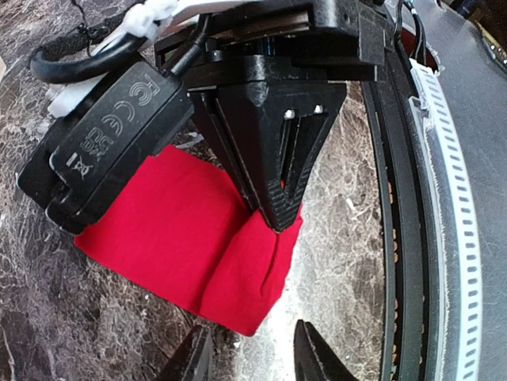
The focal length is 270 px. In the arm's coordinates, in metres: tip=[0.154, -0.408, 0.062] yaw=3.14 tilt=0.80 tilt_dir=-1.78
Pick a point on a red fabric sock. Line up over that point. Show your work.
Red fabric sock: pixel (178, 233)
Where the gripper would land: (241, 325)
Gap right in the image ≈ -0.030 m
Gap up in the image ≈ 0.047 m
Image right, in the arm's axes = (cos(yaw), sin(yaw)) = (cos(3.14), sin(3.14)) = (-1.000, 0.002)
Image up, in the arm's axes = (-sin(yaw), cos(yaw)) = (-0.002, -1.000)
Move = gap right × image right + gap up × image up = -0.030 × (-1.000, 0.002) + 0.047 × (-0.002, -1.000) = (0.030, -0.047) m
Target = tip + move = (0.154, -0.408) + (0.030, -0.047) = (0.184, -0.455) m
Distance to move = √(0.030² + (-0.047)²) = 0.056 m
Lined up already (within 0.02 m)? 0.056 ≥ 0.02, so no
